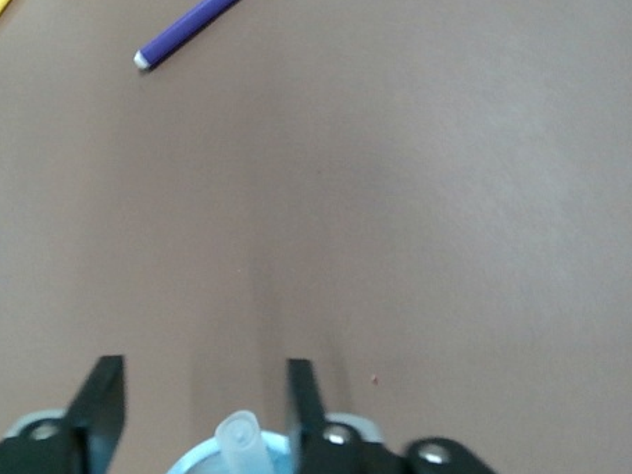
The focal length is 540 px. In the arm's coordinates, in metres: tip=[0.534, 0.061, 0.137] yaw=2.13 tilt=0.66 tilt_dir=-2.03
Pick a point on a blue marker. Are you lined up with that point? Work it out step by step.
Blue marker: at (152, 54)
Going straight down, the gripper lands at: (324, 409)
Error right in the picture ≈ -0.116 m
Error up in the picture ≈ 0.264 m
Picture right, in the arm's axes = (cos(yaw), sin(yaw)) = (cos(2.13), sin(2.13)) = (-0.531, 0.848)
Picture up, in the arm's axes = (-sin(yaw), cos(yaw)) = (-0.848, -0.531)
Move = error right · picture right + error up · picture up = -0.116 · (-0.531, 0.848) + 0.264 · (-0.848, -0.531) = (-0.162, -0.239) m
Target = tip + move = (0.534, 0.061) + (-0.162, -0.239) = (0.372, -0.178) m
Length of the move = √((-0.162)² + (-0.239)²) = 0.289 m
Lined up (within 0.02 m)? 0.289 ≥ 0.02, so no
